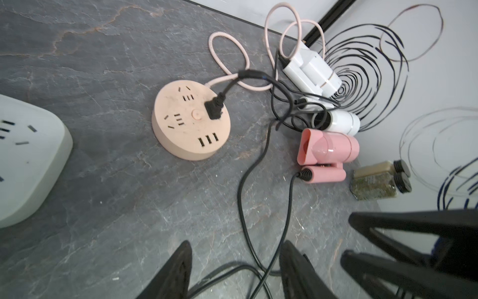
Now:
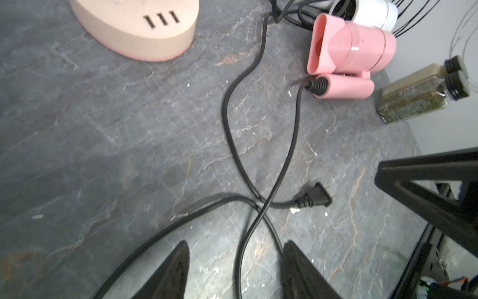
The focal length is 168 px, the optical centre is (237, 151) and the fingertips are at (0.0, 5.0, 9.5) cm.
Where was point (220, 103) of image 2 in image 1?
[236, 188]
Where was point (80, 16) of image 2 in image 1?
[159, 137]
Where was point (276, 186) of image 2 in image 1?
[274, 258]
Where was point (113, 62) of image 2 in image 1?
[172, 162]
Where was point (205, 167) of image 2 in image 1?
[223, 239]
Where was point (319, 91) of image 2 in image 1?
[306, 178]
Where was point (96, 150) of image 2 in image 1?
[156, 227]
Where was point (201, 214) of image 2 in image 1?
[219, 280]
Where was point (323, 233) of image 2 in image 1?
out of view
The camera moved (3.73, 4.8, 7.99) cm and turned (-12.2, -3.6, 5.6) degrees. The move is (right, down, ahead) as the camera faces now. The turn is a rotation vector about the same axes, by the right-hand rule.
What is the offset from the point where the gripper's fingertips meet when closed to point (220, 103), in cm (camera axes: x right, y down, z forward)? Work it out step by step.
Match in image 1: (236, 188)
Lens distortion: small, but non-square pixels can throw off triangulation
Estimated depth ≈ 19.1 cm
Right of the camera ≈ -1.9 cm
Down from the camera ≈ -5.1 cm
From the fingertips = (right, down, depth) - fingertips = (-1.9, -5.1, 19.1) - (0.0, 5.0, 9.5) = (-1.9, -10.1, 9.6) cm
Between the fingers? no
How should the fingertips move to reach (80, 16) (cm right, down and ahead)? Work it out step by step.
Match in image 1: (159, 137)
Lens distortion: small
With the camera's turn undone = (159, 137) rotated by (12.2, 3.6, -5.6) degrees = (166, 108)
Parallax in y = 108 - 16 = 92 px
Pixels from centre = 108 - 151 = -43 px
Depth = (focal length × move down - pixels from centre × move ahead) / parallax = (168 × 4.8 - (-43) × 7.99) / 92 = (806.4 - (-343.57)) / 92 = 1149.97 / 92 = 12.5 cm
Right of the camera ≈ -11.7 cm
Down from the camera ≈ -9.4 cm
From the fingertips = (right, down, depth) - fingertips = (-11.7, -9.4, 12.5) - (0.0, 5.0, 9.5) = (-11.7, -14.4, 3.0) cm
Between the fingers? no
